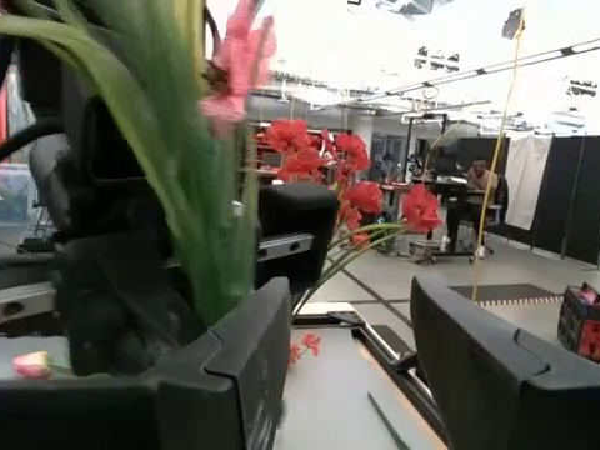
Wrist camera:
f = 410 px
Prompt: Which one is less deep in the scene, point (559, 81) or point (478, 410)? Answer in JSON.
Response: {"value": "point (478, 410)"}

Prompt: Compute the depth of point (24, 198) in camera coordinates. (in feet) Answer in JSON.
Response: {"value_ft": 3.6}

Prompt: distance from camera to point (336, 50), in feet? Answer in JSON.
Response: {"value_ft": 15.8}

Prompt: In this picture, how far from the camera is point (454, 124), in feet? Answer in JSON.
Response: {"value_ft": 16.9}

